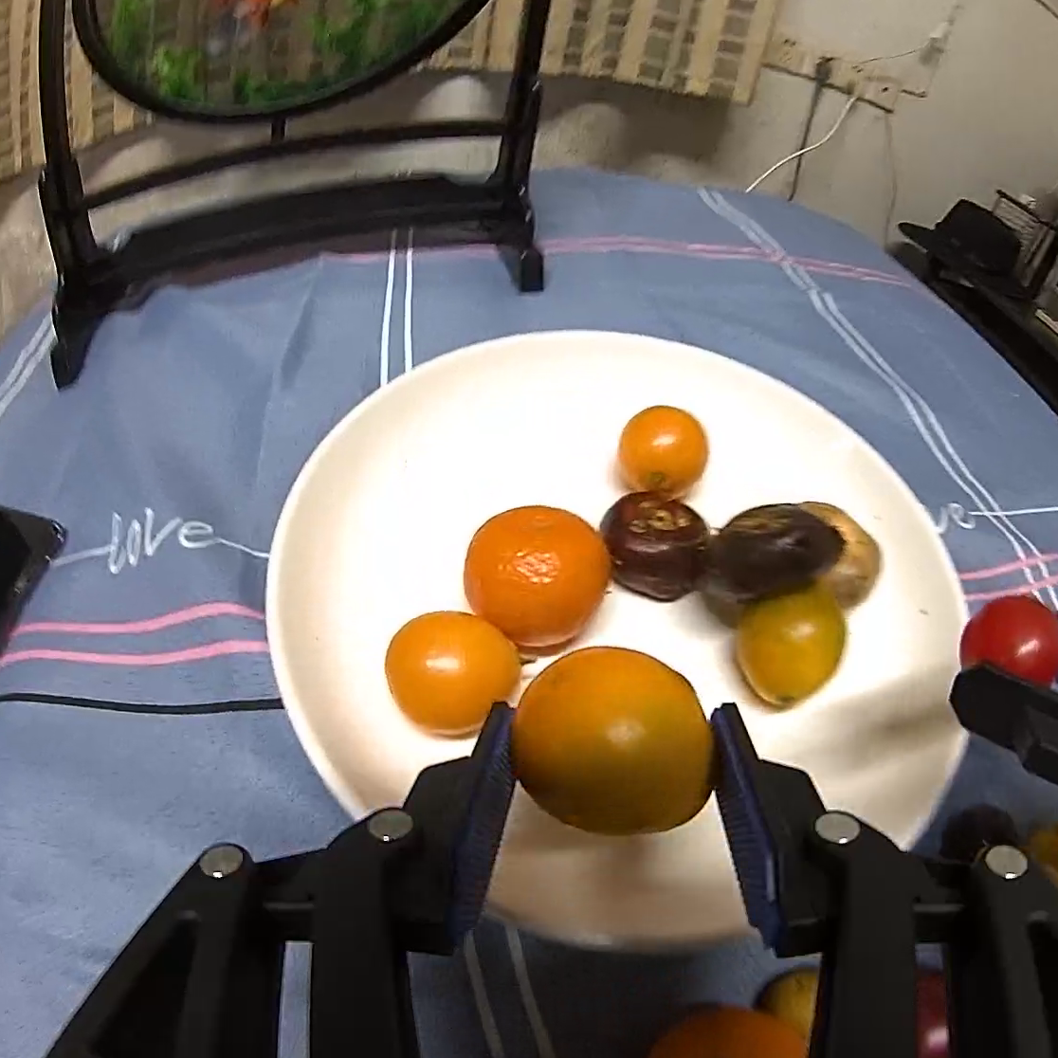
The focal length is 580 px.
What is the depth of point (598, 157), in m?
0.883
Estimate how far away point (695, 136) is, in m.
0.872
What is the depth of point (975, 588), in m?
0.251
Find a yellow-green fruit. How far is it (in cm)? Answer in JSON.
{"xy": [790, 642], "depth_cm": 17.5}
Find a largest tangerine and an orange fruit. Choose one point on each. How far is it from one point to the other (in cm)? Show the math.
Largest tangerine: pixel (537, 574), depth ≈ 16.9 cm
Orange fruit: pixel (612, 739), depth ≈ 9.9 cm
Difference in the image plane ≈ 3.6 cm
Depth difference = 16.9 − 9.9 = 7.0 cm
Total distance = √(difference in the image plane² + depth difference²) = √(3.6² + 7.0²) = 7.9 cm
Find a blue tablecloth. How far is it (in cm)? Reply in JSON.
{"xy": [167, 820], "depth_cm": 13.3}
